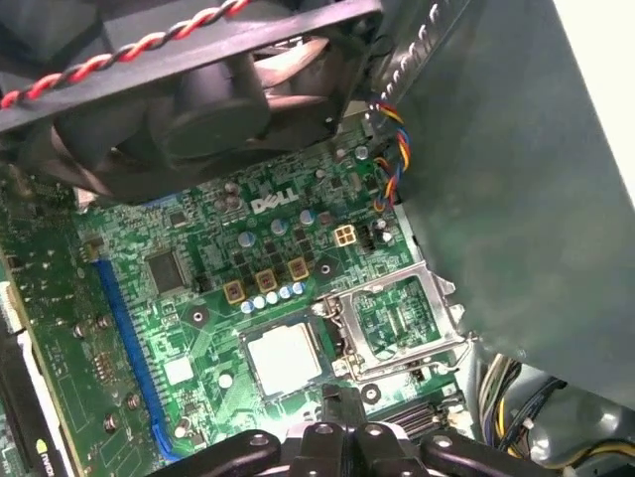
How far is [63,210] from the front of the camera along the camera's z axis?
0.625 feet

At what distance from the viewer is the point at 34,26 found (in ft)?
0.266

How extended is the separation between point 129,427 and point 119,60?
16.8 centimetres

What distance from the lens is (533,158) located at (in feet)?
0.374

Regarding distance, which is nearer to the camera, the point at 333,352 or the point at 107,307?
the point at 107,307

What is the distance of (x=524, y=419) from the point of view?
0.704 ft

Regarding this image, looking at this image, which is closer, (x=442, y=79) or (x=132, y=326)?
(x=442, y=79)

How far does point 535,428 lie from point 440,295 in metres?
0.119

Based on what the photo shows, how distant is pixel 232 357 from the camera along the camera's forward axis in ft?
0.710

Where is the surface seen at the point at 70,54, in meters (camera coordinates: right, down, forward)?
(-0.052, -0.040, 0.082)

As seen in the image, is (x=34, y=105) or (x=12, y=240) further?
(x=12, y=240)

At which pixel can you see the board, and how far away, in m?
(209,289), 0.217 m

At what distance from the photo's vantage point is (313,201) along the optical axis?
0.737 feet

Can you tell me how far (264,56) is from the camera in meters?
0.136

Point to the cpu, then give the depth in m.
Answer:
[283,358], 0.213 m

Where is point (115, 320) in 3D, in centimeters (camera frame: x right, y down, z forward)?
(-10.4, 4.0, 20.0)

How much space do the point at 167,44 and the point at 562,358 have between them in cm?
15.1

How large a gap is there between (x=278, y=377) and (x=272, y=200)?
97 millimetres

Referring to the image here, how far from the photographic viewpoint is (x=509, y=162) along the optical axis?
12.5cm
